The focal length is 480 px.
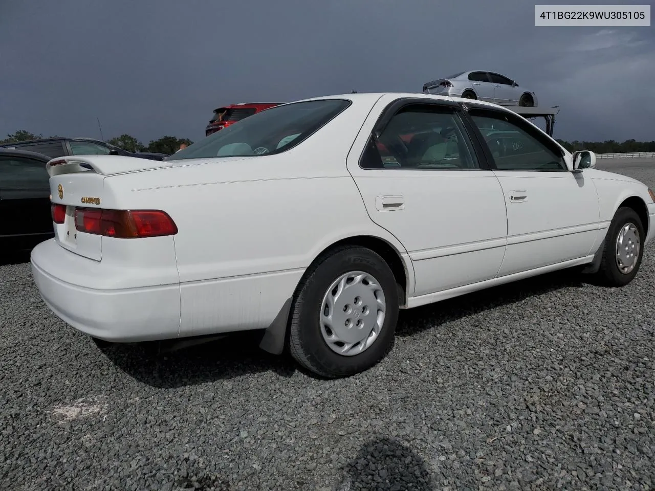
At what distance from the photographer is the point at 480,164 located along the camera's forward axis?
3090 millimetres

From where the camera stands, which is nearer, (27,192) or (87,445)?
(87,445)

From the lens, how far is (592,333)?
3072mm

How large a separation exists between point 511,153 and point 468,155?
18.5 inches

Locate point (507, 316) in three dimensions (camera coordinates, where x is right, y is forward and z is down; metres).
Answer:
(1.27, 3.39, 0.50)

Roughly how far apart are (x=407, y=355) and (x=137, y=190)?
5.68 feet

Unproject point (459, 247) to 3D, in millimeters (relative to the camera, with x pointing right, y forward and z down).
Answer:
(781, 2842, 14)

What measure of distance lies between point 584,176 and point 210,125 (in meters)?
10.5

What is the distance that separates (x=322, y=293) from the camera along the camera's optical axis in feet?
7.68

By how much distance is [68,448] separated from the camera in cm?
198

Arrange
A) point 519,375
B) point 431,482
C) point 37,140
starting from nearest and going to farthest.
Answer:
point 431,482 → point 519,375 → point 37,140

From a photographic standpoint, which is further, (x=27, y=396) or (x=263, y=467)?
(x=27, y=396)

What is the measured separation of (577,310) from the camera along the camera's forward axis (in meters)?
3.52

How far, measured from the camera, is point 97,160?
2145 mm

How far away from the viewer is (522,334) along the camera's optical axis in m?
3.06

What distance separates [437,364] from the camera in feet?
8.77

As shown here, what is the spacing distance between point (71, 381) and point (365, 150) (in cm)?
199

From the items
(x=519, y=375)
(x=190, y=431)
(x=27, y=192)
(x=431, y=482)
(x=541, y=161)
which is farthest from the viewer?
(x=27, y=192)

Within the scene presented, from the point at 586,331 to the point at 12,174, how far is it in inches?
229

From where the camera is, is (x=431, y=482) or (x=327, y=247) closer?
(x=431, y=482)

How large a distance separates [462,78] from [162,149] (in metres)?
17.4

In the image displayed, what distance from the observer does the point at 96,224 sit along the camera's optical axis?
206 cm

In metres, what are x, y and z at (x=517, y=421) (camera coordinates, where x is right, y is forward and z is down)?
(0.83, 2.10, 0.77)
